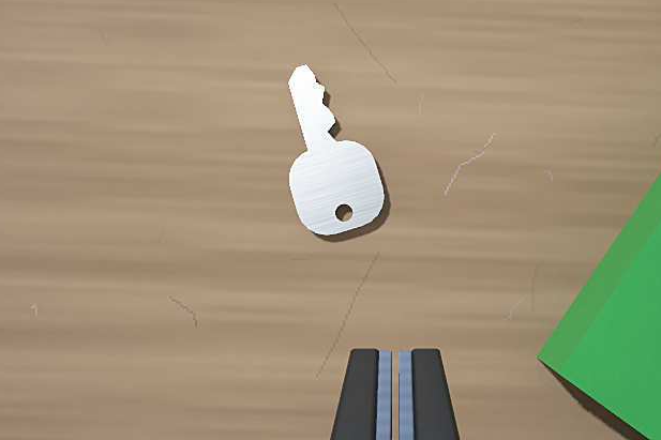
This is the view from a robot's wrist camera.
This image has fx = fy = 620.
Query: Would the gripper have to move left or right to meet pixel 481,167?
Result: Relative to the end effector, pixel 481,167 falls on the right.
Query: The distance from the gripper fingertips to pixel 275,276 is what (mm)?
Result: The Euclidean distance from the gripper fingertips to pixel 275,276 is 60 mm.
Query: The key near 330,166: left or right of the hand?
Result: To grasp the key near 330,166, the jaws have to slide left.
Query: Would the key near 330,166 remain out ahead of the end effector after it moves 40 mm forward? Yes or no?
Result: yes
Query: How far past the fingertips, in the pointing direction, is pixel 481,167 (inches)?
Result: The axial distance from the jaws to pixel 481,167 is 2.6 in.
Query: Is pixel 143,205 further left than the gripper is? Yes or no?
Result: yes
